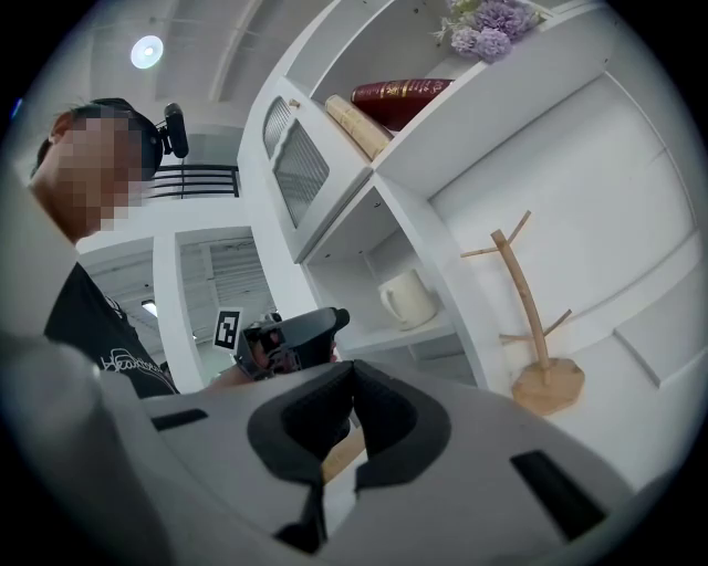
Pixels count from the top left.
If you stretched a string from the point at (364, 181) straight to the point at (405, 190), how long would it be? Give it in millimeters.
Roughly 88 mm
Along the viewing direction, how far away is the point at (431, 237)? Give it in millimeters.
Roughly 243 mm
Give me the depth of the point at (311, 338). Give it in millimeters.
Roughly 194 mm
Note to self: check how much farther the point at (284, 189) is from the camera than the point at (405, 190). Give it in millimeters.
Roughly 124 mm
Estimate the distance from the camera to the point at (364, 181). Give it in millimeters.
Roughly 240 mm
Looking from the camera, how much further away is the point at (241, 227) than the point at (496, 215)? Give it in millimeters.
Roughly 1216 mm
